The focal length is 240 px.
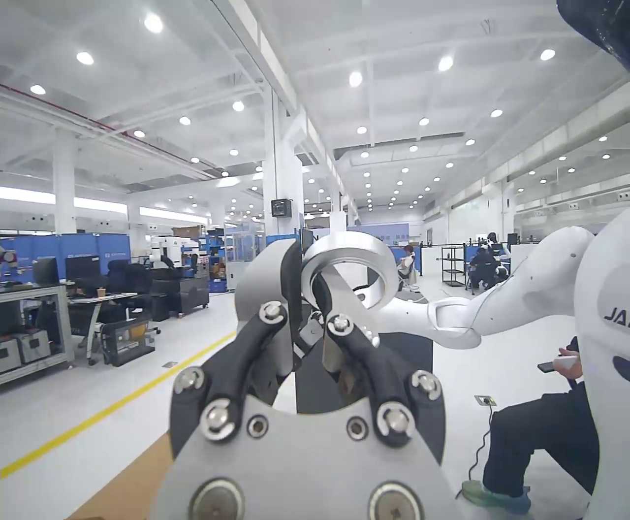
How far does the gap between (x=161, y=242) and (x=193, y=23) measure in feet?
10.36

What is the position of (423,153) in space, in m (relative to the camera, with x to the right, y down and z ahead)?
(3.135, -2.954, 6.217)

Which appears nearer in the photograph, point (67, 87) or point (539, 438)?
point (539, 438)

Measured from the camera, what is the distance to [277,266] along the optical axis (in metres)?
0.10

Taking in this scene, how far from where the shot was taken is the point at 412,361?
1.18 metres

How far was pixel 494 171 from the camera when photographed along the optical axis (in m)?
6.46

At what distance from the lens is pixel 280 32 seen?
3050 mm

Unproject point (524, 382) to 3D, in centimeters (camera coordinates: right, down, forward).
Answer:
(189.4, 103.3, 190.5)

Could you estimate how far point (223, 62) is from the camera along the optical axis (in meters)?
3.28

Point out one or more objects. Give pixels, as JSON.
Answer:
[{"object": "ring", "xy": [352, 274]}]

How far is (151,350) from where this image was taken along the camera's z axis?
288.4 cm

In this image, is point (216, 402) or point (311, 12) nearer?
point (216, 402)

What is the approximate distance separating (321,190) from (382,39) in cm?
360.4

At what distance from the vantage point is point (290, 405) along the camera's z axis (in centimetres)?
182.8

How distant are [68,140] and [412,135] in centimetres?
734.7

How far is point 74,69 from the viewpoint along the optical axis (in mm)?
3148

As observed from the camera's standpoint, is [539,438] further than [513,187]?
No

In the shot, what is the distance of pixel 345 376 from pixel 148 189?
8.00m
